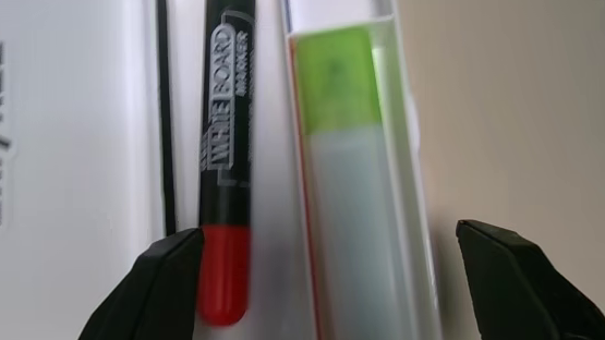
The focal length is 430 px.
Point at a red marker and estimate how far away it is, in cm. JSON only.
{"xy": [226, 179], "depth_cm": 14.1}
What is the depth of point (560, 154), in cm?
14.0
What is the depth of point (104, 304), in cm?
8.5
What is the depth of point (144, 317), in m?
0.082
